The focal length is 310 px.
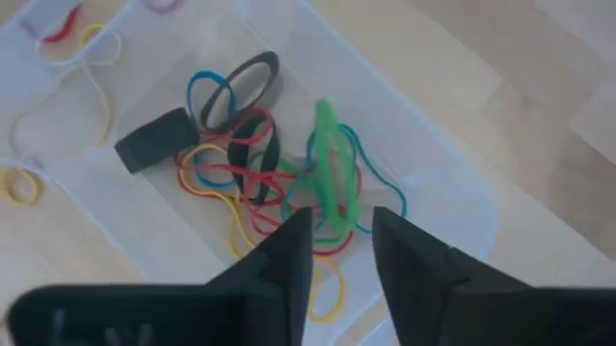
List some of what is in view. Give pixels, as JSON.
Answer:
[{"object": "green band", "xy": [331, 187]}]

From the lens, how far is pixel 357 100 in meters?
0.19

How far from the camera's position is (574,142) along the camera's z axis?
192 millimetres

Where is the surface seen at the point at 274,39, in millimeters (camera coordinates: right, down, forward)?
(-20, -82, 194)

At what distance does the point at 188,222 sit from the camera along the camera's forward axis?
0.645 ft

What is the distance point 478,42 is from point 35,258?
1.022ft

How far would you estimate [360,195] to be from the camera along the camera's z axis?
0.638 ft

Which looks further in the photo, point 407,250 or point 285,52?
point 285,52

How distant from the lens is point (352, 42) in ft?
0.64

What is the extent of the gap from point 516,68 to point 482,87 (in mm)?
24

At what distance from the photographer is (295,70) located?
0.637 ft

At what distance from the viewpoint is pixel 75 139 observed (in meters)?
0.20

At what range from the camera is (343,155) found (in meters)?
0.19

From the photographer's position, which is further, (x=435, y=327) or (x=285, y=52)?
(x=285, y=52)

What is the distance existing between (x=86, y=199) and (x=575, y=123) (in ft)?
1.02

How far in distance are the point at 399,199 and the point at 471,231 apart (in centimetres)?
4.9

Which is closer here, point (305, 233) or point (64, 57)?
point (305, 233)

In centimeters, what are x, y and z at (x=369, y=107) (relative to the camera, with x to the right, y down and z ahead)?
(3.9, -4.0, 19.4)
